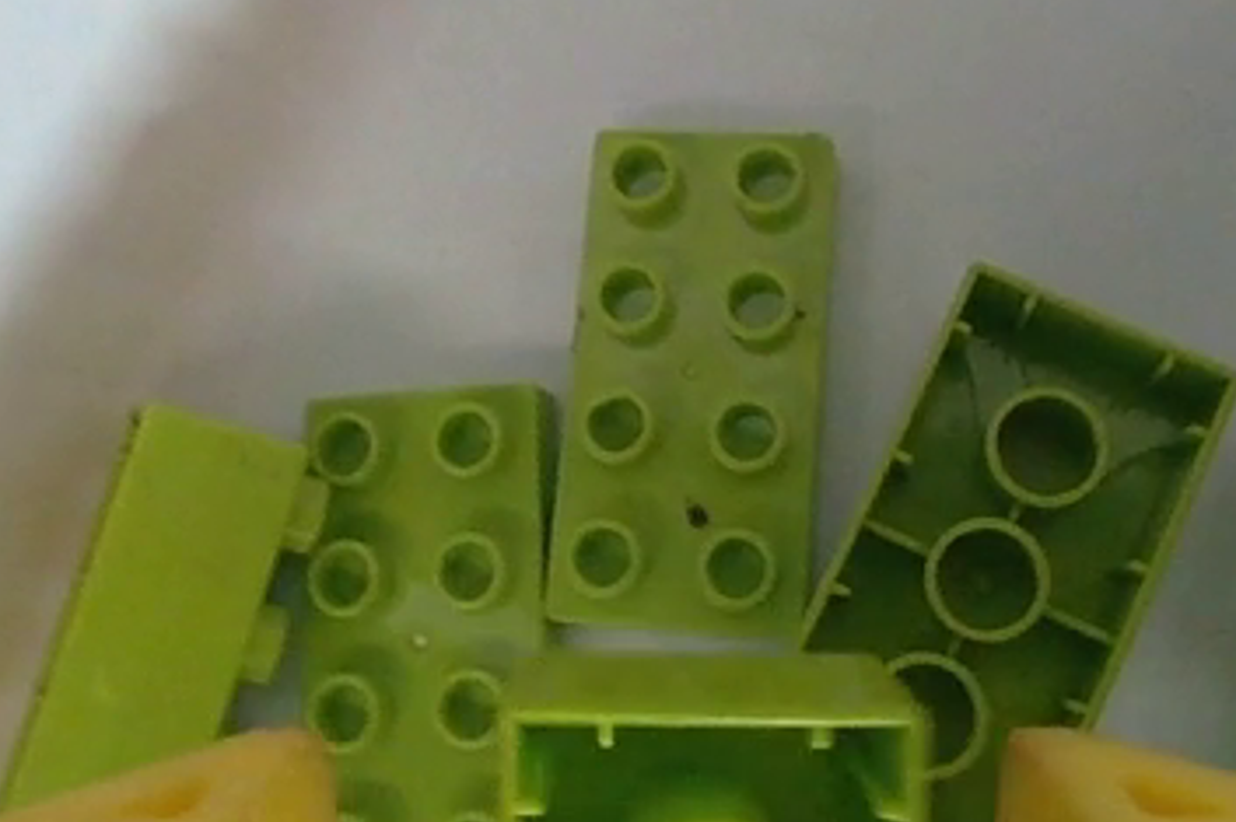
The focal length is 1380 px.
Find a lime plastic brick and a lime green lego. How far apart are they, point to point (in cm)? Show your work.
Lime plastic brick: at (1003, 554), depth ≈ 15.0 cm
Lime green lego: at (173, 624), depth ≈ 15.4 cm
Gap across the image ≈ 9.2 cm
Depth gap = 15.4 − 15.0 = 0.4 cm
Straight-line distance = √(gap across the image² + depth gap²) = √(9.2² + 0.4²) = 9.2 cm
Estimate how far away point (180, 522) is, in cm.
15.5
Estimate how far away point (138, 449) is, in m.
0.154
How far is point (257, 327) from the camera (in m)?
0.189
